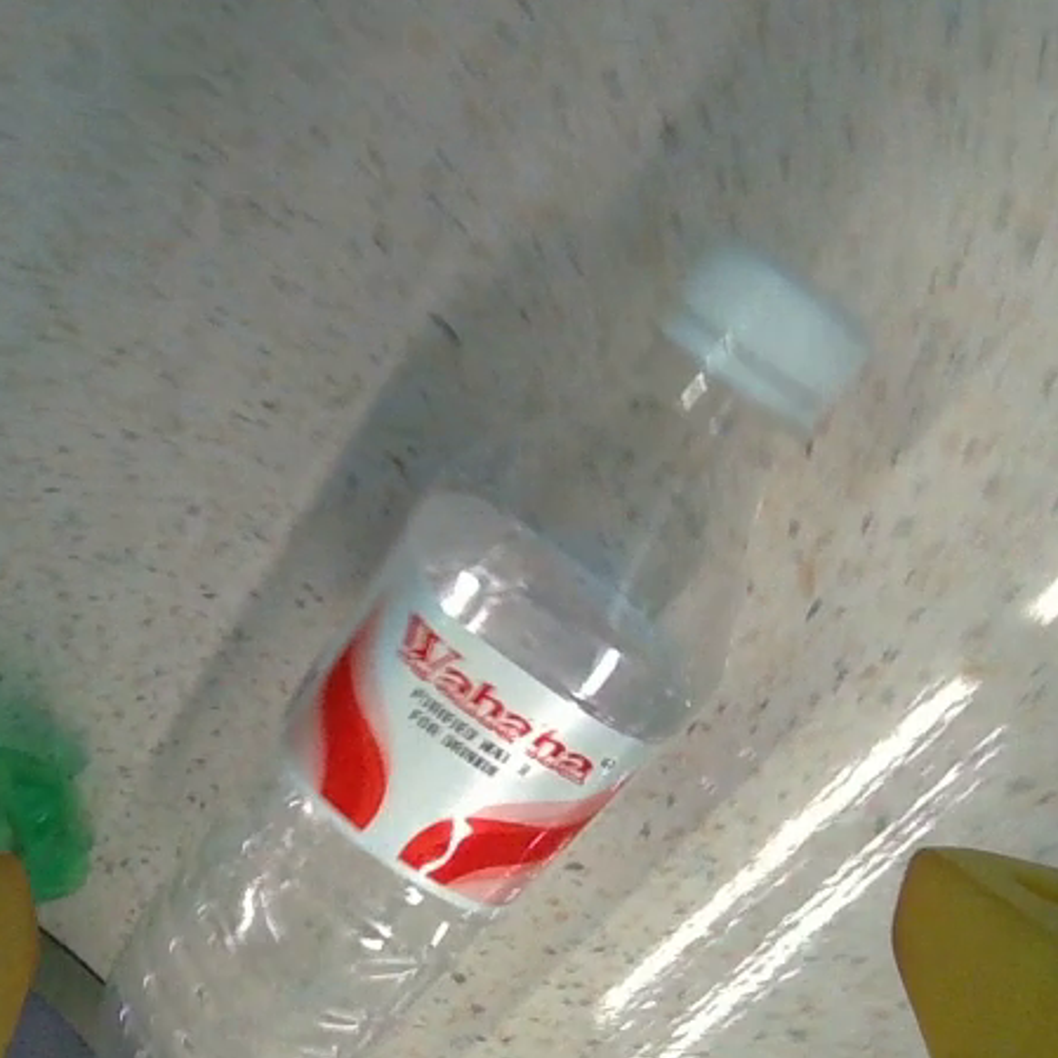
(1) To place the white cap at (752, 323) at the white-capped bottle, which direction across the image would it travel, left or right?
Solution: left
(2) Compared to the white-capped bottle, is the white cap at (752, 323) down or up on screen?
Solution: up
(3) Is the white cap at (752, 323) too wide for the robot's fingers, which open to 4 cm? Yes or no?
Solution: No.
